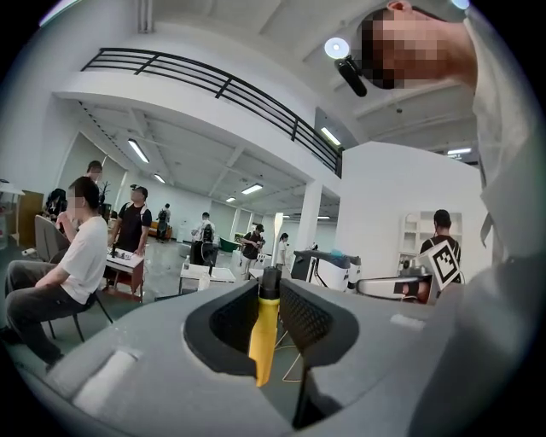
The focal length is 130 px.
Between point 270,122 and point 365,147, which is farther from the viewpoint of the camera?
point 365,147

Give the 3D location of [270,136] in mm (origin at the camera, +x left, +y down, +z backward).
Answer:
(-4, -1265, -1840)

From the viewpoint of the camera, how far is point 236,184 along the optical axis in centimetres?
434.4

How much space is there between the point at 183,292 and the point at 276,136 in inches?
106.89

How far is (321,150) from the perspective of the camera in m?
2.772

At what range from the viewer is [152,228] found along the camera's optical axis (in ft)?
14.300

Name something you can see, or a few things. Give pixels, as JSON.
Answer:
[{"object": "screwdriver", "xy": [264, 331]}]

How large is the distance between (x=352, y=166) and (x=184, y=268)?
3841 mm

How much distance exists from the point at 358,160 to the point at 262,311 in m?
3.585

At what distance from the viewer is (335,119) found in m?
3.325

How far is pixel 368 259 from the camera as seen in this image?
1967mm

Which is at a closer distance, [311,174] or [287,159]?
[287,159]

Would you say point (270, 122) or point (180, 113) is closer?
point (180, 113)

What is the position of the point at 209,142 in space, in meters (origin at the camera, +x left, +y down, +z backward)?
(1.203, -1.459, -2.223)

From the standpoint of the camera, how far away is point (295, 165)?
210.6 cm

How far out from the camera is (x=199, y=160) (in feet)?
9.587

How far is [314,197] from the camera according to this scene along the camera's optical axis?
92.78 inches

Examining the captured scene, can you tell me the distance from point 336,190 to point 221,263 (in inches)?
168.24
